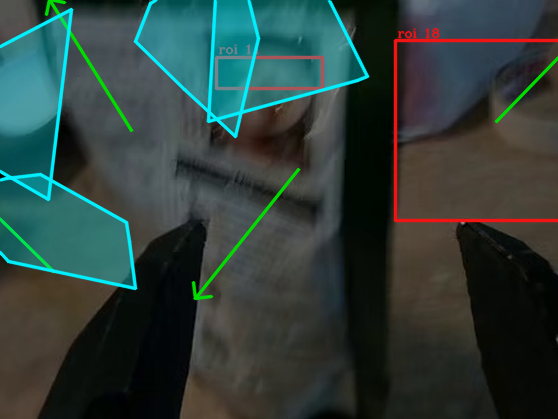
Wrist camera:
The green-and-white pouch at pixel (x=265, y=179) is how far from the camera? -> 13.6 centimeters
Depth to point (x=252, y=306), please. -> 16.1 centimeters
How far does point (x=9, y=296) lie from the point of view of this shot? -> 33.7 centimeters
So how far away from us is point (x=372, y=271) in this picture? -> 13.6 centimeters
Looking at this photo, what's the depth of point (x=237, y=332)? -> 17.3 centimeters
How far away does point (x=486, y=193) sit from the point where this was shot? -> 27.0 centimeters
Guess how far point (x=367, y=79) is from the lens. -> 11.0 centimeters
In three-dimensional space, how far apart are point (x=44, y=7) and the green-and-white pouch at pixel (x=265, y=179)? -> 10.1 centimeters
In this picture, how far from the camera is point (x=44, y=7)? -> 17.2 centimeters
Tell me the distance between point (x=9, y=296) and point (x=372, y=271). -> 28.0 centimeters
